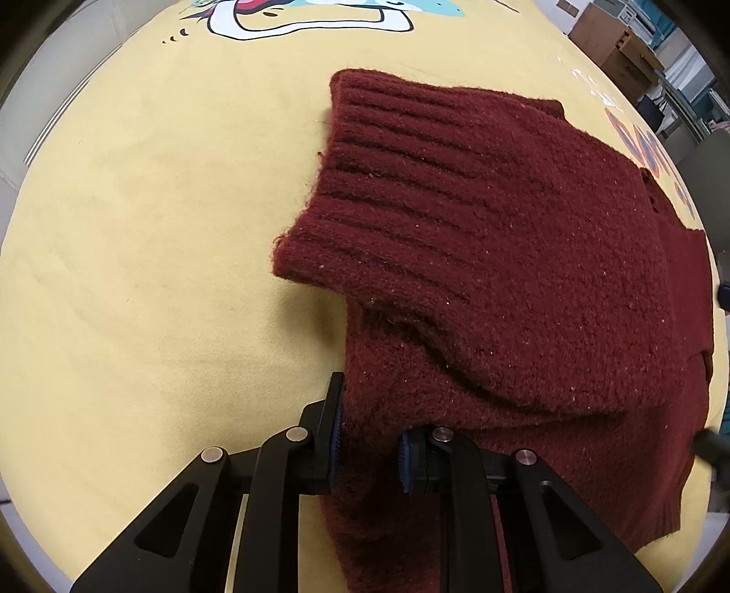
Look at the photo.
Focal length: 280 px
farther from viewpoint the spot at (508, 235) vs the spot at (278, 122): the spot at (278, 122)
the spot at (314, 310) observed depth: 0.111 m
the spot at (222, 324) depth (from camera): 0.102 m
